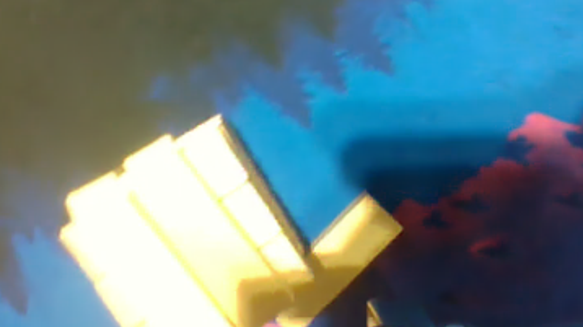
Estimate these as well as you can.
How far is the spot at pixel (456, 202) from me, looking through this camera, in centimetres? 37.0 centimetres
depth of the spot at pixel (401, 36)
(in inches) 14.2 inches
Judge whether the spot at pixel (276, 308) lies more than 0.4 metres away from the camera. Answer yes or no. no
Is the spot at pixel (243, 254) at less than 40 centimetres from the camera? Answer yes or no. yes
